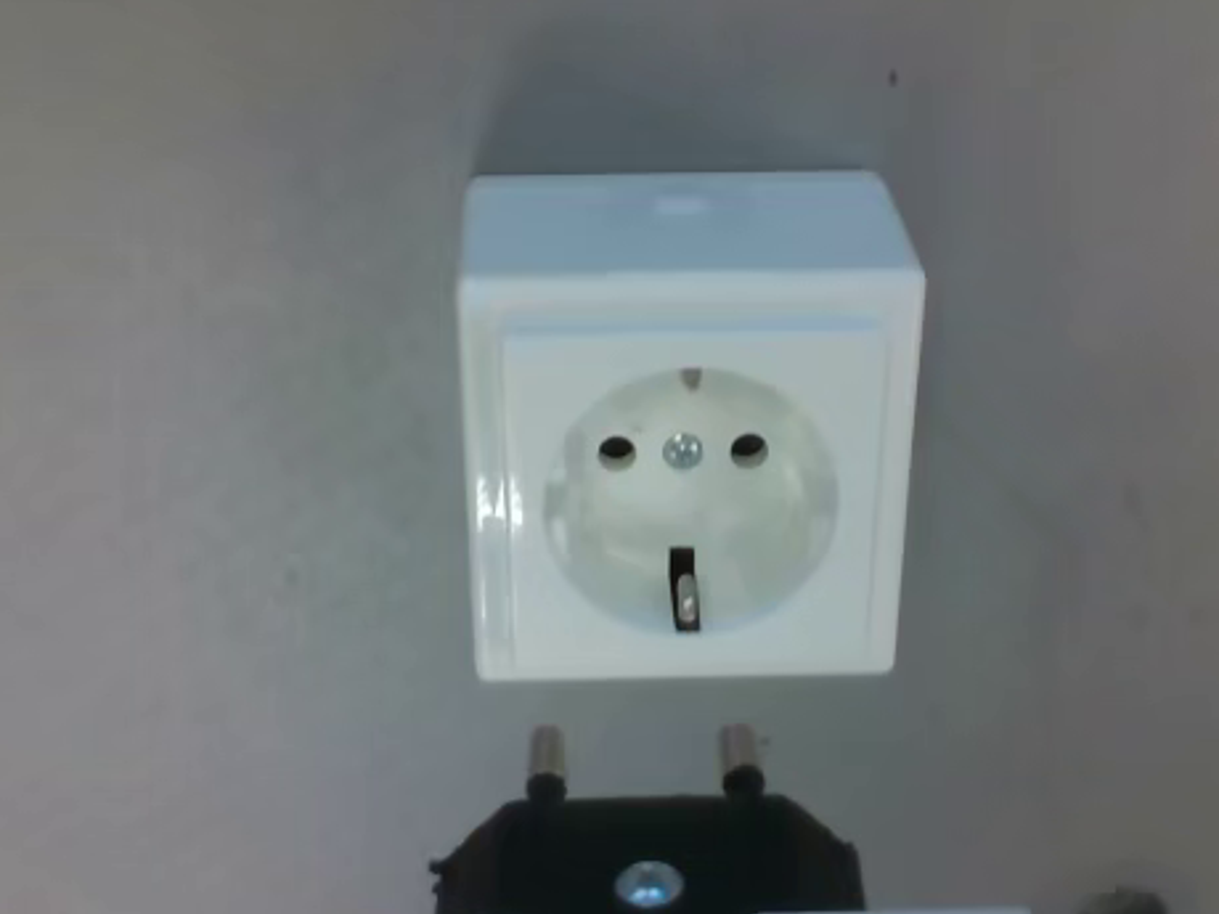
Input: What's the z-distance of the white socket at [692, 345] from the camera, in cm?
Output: Approximately 20.5 centimeters.
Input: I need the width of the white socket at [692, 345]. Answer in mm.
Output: Looks like 59 millimeters.
